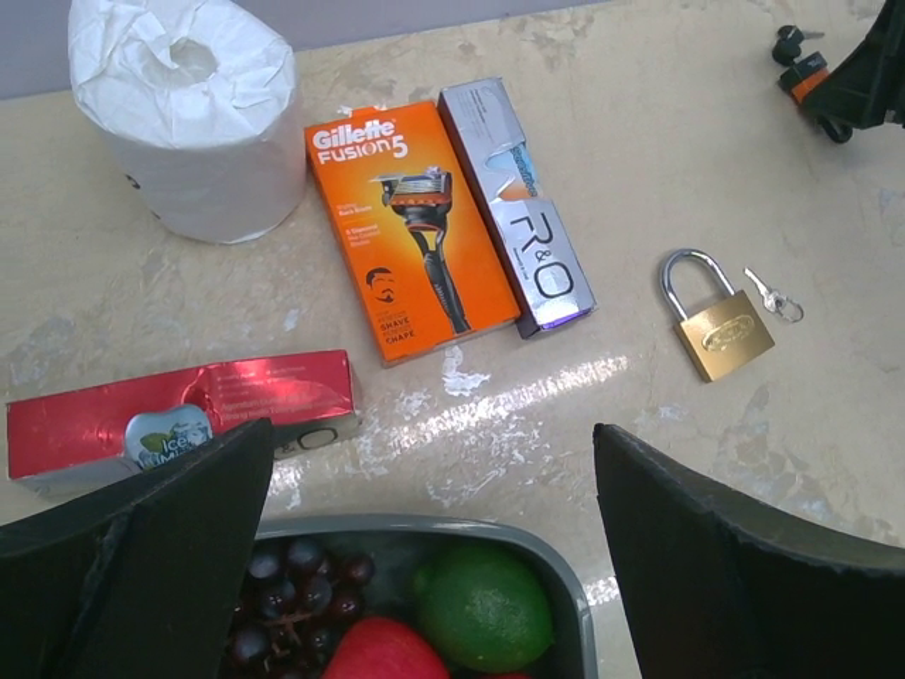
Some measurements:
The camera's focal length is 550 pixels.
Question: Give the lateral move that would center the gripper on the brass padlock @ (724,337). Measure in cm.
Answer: 20.8 to the right

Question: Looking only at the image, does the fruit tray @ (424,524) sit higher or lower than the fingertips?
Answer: lower

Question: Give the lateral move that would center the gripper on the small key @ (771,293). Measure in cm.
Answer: 26.4 to the right

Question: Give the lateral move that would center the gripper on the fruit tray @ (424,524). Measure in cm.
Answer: 1.1 to the left

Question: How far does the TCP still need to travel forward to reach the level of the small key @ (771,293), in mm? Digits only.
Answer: 248

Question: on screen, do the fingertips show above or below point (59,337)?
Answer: below

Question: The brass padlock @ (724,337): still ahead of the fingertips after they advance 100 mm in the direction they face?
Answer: yes

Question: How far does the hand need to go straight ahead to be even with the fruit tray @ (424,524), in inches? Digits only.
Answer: 1.8

